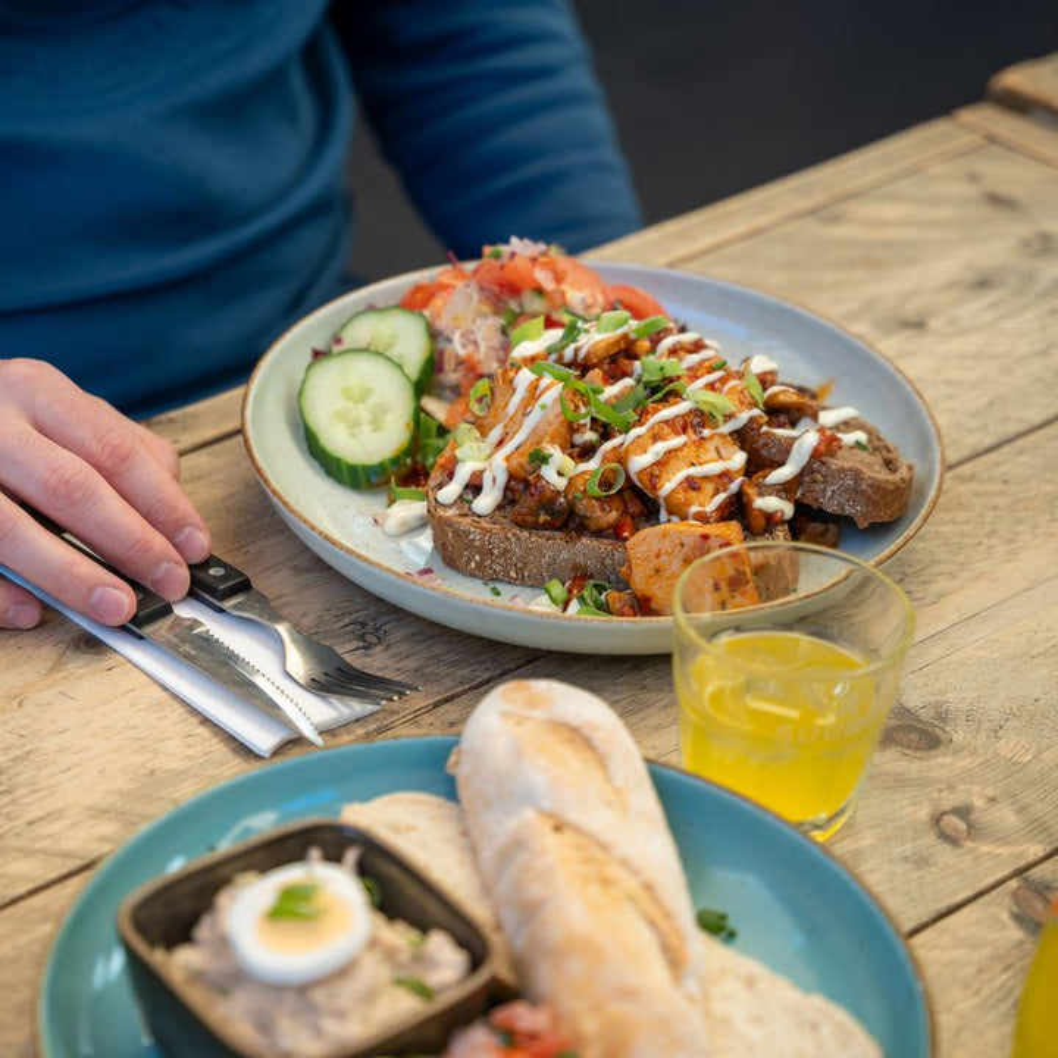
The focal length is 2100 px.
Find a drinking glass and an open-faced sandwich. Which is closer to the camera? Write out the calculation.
Drinking glass: pixel (788, 673), depth ~ 63.9 cm
Open-faced sandwich: pixel (584, 434), depth ~ 79.5 cm
Depths: 63.9 < 79.5
Closer to the camera: drinking glass
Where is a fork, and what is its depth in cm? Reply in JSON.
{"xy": [294, 644], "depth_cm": 73.8}
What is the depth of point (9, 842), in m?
0.68
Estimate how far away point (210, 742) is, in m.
0.71
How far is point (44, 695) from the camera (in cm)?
73.6
